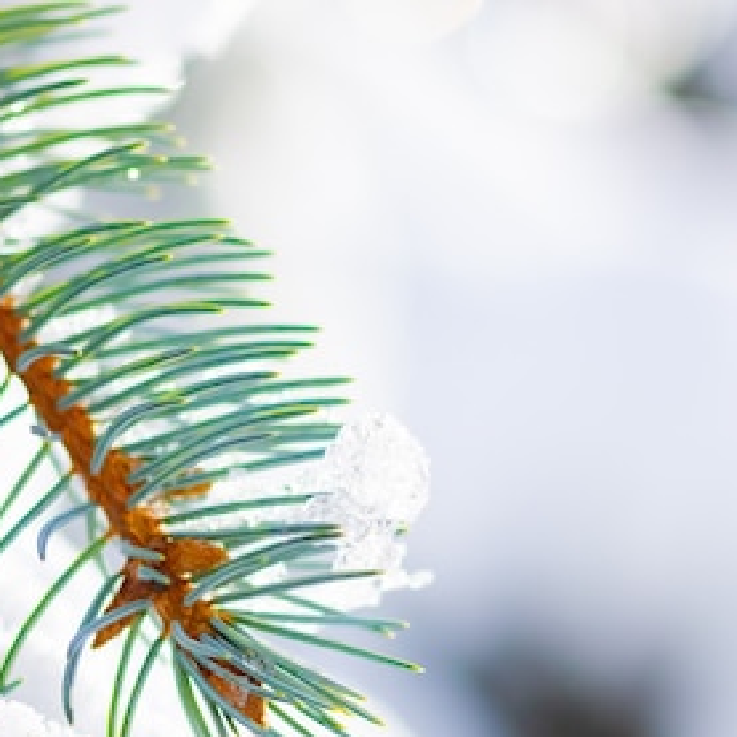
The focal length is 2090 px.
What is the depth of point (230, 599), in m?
0.215
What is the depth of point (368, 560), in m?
0.212
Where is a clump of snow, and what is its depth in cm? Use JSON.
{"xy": [371, 498], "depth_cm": 20.8}
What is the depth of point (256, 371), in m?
0.229
